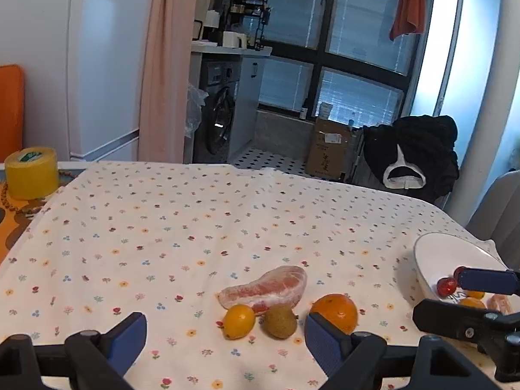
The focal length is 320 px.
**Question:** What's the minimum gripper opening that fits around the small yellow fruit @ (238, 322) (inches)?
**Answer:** 1.0 inches

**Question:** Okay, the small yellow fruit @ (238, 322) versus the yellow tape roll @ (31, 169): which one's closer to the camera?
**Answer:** The small yellow fruit

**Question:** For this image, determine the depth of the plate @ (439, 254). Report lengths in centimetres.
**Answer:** 35.1 centimetres

